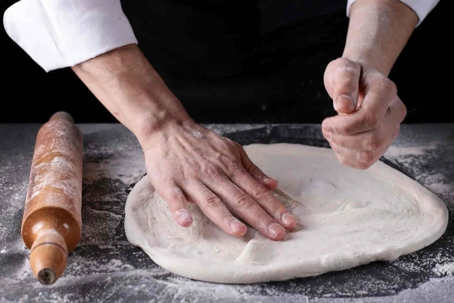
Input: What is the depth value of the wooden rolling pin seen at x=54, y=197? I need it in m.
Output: 0.835 meters
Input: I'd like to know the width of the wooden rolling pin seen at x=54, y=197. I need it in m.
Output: 0.060 meters
